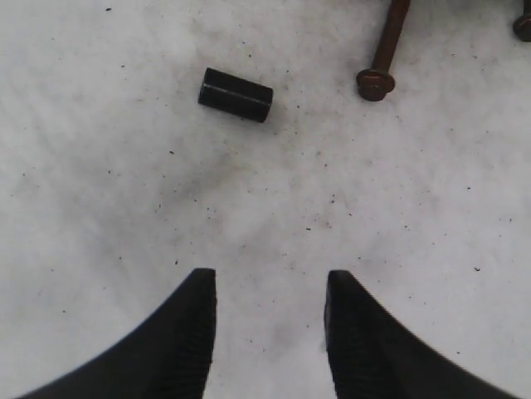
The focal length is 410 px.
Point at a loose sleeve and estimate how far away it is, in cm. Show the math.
Location: (235, 94)
Edges: (202, 84), (269, 107)
Span in the image = sqrt((269 - 202)^2 + (107 - 84)^2) = 71 px
True span: about 3.3 cm
Distance from the camera = focal length * true span / span in the image = 410 * 3.3 / 71 = 19.1 cm
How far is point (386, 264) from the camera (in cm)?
21.7
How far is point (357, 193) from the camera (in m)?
0.217
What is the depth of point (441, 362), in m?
0.073
